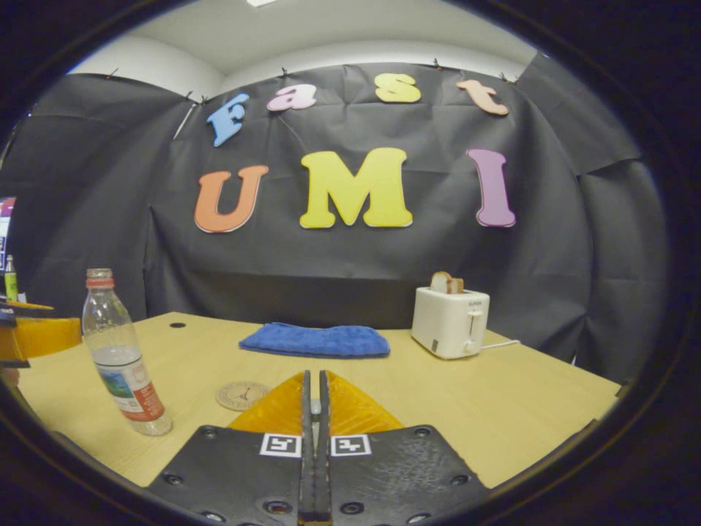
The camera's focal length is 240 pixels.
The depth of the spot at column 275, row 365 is 43 centimetres.
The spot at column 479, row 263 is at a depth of 70 centimetres.
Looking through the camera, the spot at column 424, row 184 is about 73 centimetres away.
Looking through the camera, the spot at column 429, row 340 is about 55 centimetres away.
